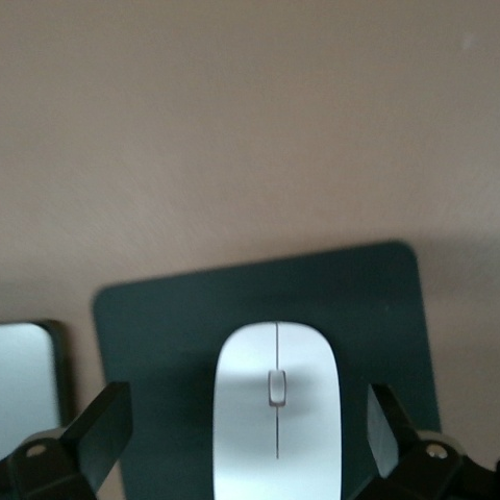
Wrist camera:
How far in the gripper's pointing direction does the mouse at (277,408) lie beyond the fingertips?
Roughly 16 millimetres.

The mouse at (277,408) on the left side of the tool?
no

